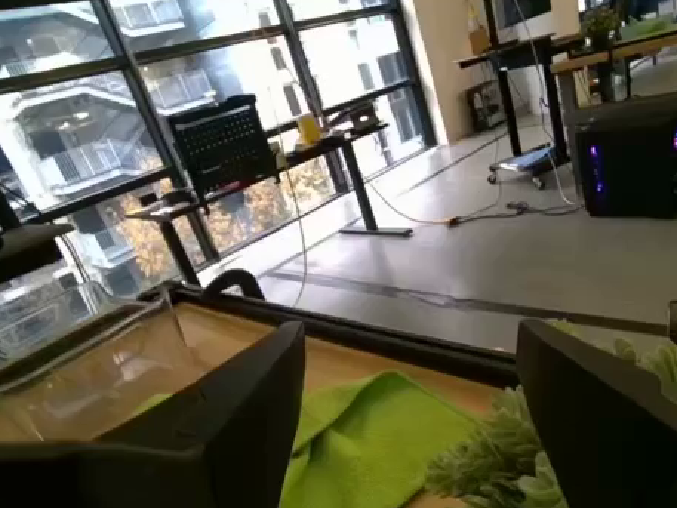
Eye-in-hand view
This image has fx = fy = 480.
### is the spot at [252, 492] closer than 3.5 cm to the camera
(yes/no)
No.

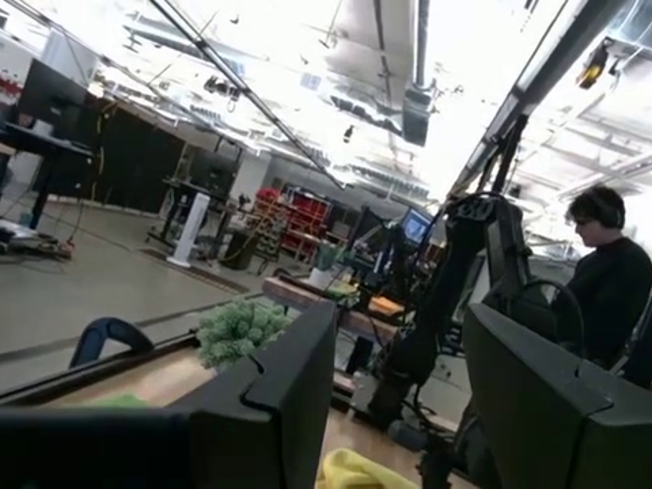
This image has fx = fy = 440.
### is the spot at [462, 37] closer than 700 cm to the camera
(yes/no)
Yes.

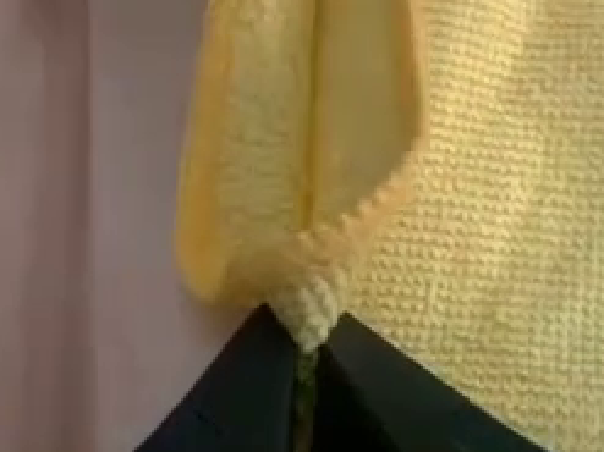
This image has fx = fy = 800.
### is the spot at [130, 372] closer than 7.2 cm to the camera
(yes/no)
No.

